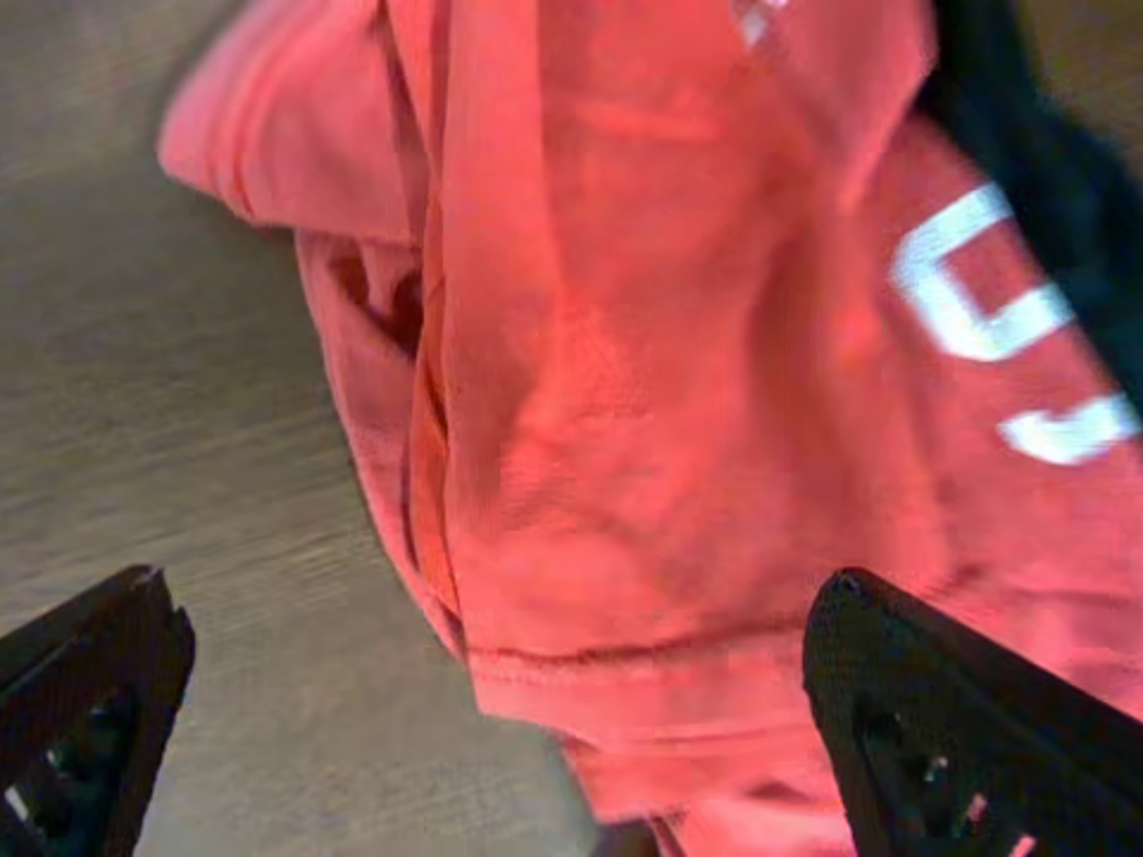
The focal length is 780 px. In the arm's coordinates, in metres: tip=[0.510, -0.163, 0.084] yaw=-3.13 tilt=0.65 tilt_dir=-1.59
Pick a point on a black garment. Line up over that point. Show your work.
Black garment: pixel (1101, 241)
Spot straight below the gripper: (484, 666)
Gap right in the picture: about 0.119 m
Gap up in the picture: about 0.082 m
Picture right, in the arm's axes = (cos(yaw), sin(yaw)) = (cos(-3.13), sin(-3.13)) = (-1.000, -0.012)
Picture up, in the arm's axes = (-sin(yaw), cos(yaw)) = (0.012, -1.000)
Move = gap right * picture right + gap up * picture up = 0.119 * (-1.000, -0.012) + 0.082 * (0.012, -1.000) = (-0.118, -0.083) m
Goal = tip + move = (0.510, -0.163) + (-0.118, -0.083) = (0.392, -0.246) m
Distance to move = sqrt((-0.118)^2 + (-0.083)^2) = 0.144 m
Lined up to begin with (within 0.02 m)? 0.144 >= 0.02, so no
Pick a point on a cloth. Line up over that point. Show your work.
Cloth: pixel (715, 370)
Spot straight below the gripper: (484, 666)
Gap right in the picture: about 0.043 m
Gap up in the picture: about 0.056 m
Picture right, in the arm's axes = (cos(yaw), sin(yaw)) = (cos(-3.13), sin(-3.13)) = (-1.000, -0.012)
Picture up, in the arm's axes = (-sin(yaw), cos(yaw)) = (0.012, -1.000)
Move = gap right * picture right + gap up * picture up = 0.043 * (-1.000, -0.012) + 0.056 * (0.012, -1.000) = (-0.042, -0.057) m
Goal = tip + move = (0.510, -0.163) + (-0.042, -0.057) = (0.468, -0.220) m
Distance to move = sqrt((-0.042)^2 + (-0.057)^2) = 0.071 m
Lined up to begin with (within 0.02 m)? 0.071 >= 0.02, so no
